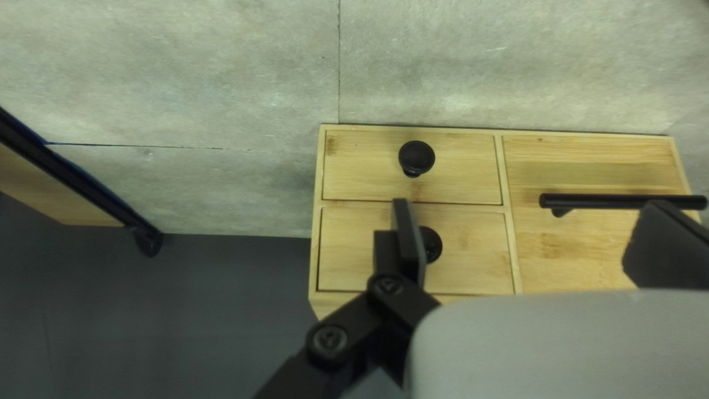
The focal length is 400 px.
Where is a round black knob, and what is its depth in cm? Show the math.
Position in the image: (417, 155)
Endpoints: (400, 165), (432, 149)
Apparent size = sqrt((432 - 400)^2 + (165 - 149)^2) = 36 px
True size ≈ 2.9 cm
Depth = focal length * true size / apparent size = 400 * 2.9 / 36 = 32.2 cm
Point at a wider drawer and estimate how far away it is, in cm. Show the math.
Position in the image: (363, 173)
Endpoints: (323, 164), (497, 169)
Apparent size = sqrt((497 - 323)^2 + (169 - 164)^2) = 174 px
True size ≈ 15.3 cm
Depth = focal length * true size / apparent size = 400 * 15.3 / 174 = 35.2 cm
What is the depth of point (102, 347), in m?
0.658
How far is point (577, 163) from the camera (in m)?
0.355
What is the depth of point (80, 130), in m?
0.394
